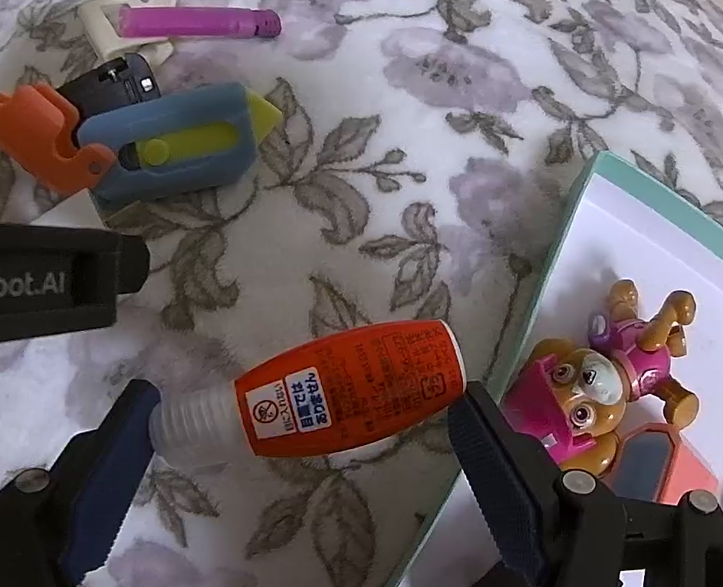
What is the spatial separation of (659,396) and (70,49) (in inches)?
12.62

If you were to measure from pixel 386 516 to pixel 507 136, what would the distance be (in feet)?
0.541

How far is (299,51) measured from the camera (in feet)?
0.683

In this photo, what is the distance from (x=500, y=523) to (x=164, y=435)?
2.94 inches

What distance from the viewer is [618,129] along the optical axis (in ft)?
0.681

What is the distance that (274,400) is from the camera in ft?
0.332

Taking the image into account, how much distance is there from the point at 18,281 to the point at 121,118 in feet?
0.388

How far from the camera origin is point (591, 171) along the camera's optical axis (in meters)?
0.158

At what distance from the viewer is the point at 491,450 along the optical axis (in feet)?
0.296

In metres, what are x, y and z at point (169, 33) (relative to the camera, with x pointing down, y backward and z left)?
(-0.120, -0.180, 0.086)

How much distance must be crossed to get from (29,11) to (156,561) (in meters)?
0.327

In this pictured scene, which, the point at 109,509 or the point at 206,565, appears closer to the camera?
the point at 109,509

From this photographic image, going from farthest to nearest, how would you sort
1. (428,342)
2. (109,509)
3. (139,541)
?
(139,541), (428,342), (109,509)

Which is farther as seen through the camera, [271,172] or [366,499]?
[271,172]

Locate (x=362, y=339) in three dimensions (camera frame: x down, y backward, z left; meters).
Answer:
(0.011, -0.108, 0.000)

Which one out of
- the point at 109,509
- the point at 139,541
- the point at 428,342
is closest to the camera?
the point at 109,509

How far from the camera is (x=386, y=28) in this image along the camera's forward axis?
21.8cm

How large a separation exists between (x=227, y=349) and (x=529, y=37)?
0.225m

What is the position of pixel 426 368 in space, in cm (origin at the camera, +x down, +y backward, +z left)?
(1.7, -10.6, -1.5)

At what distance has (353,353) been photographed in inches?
4.16

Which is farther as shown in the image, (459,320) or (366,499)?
(459,320)

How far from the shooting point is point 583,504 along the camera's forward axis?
7.0 cm

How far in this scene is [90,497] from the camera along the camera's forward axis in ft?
0.218
